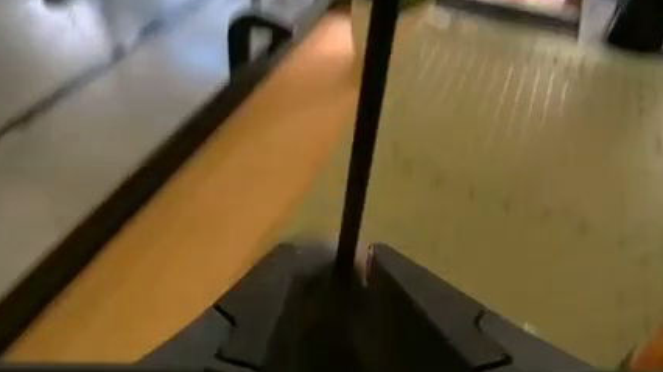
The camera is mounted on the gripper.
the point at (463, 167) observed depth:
465 millimeters
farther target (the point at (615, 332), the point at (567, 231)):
the point at (567, 231)
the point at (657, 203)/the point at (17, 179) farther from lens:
the point at (17, 179)
